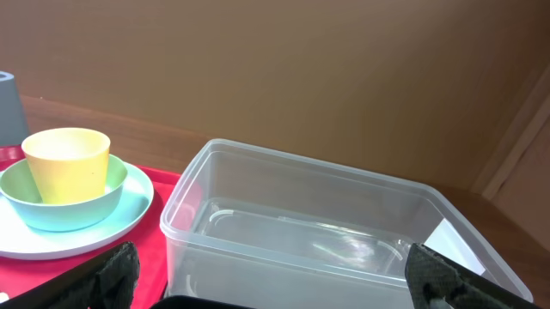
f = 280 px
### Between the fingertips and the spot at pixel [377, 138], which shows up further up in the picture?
The spot at pixel [377, 138]

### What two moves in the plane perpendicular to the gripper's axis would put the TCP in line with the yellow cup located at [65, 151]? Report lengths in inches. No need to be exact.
Left 9 in, down 2 in

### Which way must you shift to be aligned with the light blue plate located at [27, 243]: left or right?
Left

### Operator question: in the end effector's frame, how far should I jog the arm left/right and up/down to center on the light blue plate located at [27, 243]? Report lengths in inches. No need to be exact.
Left 10 in, down 5 in

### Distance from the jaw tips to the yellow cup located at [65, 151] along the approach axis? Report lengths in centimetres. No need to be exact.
Roughly 20 cm

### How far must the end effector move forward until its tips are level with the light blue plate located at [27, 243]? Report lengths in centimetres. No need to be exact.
Roughly 14 cm

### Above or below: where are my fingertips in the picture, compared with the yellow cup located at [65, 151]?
Below

